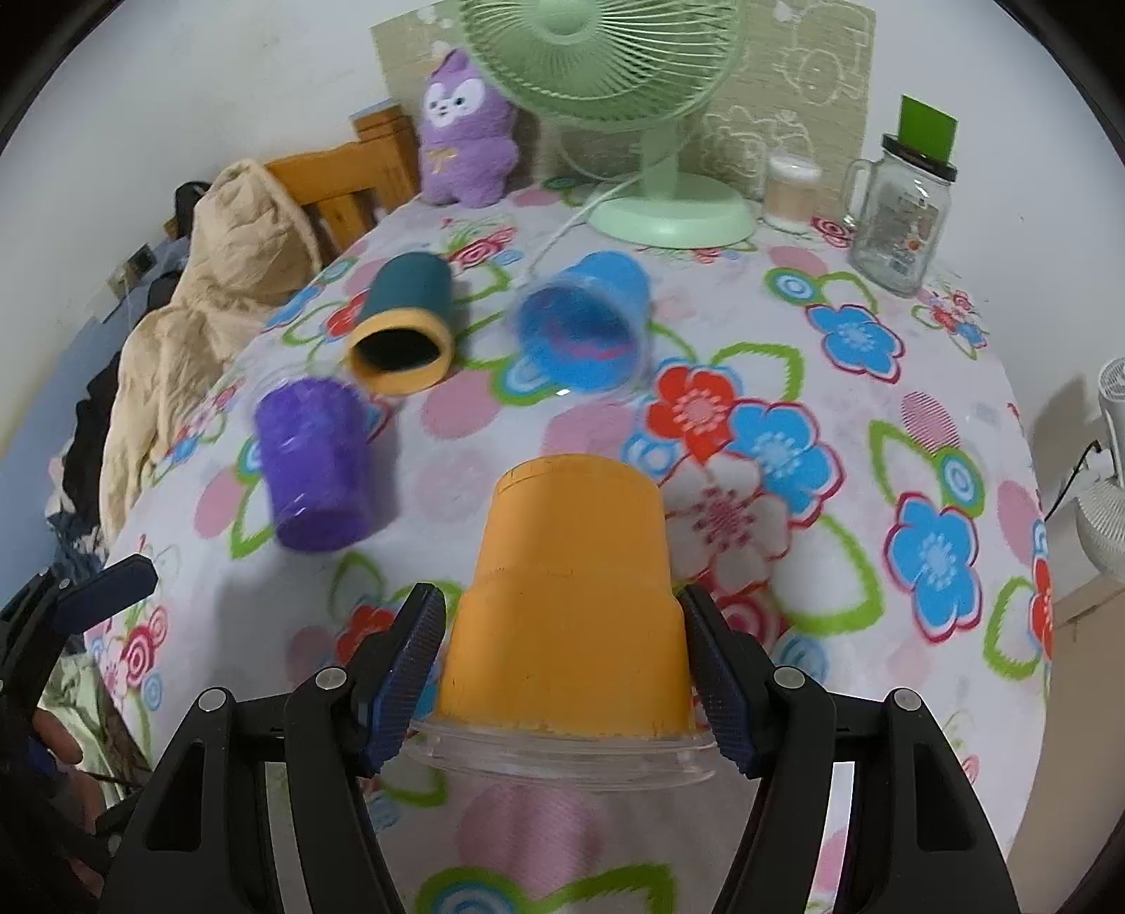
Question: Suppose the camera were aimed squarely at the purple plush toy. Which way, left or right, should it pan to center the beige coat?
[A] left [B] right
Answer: A

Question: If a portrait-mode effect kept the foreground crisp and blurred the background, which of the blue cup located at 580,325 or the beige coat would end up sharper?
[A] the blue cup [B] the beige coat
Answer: A

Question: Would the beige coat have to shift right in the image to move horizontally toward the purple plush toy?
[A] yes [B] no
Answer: A

